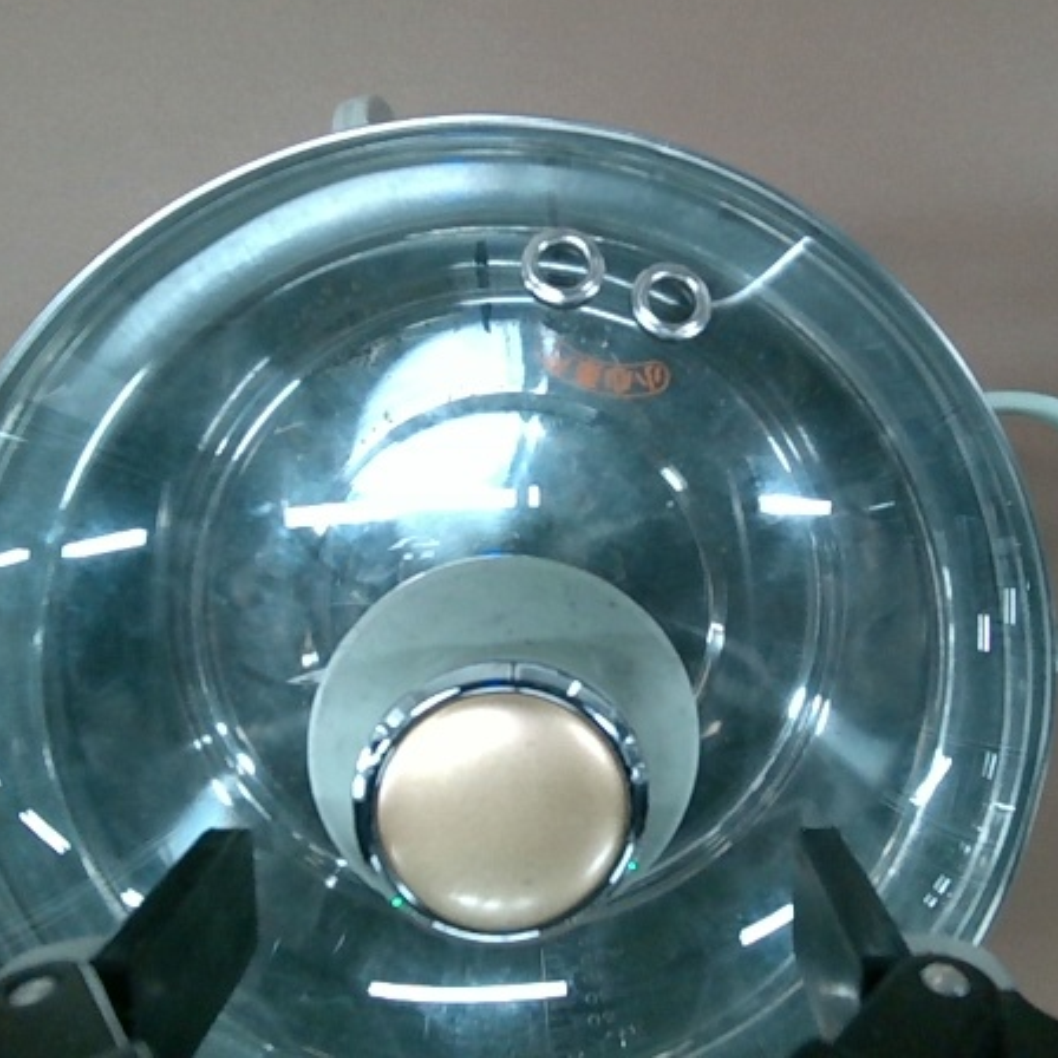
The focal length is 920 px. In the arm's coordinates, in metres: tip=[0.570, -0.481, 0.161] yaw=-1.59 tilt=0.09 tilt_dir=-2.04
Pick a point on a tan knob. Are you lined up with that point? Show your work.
Tan knob: at (506, 806)
Spot straight below the gripper: (526, 847)
Gap right in the image ~ -0.003 m
Gap up in the image ~ 0.021 m
Image right, in the arm's axes = (cos(yaw), sin(yaw)) = (cos(-1.59), sin(-1.59)) = (-0.019, -1.000)
Image up, in the arm's axes = (-sin(yaw), cos(yaw)) = (1.000, -0.019)
Move = gap right * image right + gap up * image up = -0.003 * (-0.019, -1.000) + 0.021 * (1.000, -0.019) = (0.021, 0.003) m
Target = tip + move = (0.570, -0.481) + (0.021, 0.003) = (0.591, -0.478) m
Distance to move = sqrt(0.021**2 + 0.003**2) = 0.021 m
Lined up (within 0.02 m)? 0.021 >= 0.02, so no
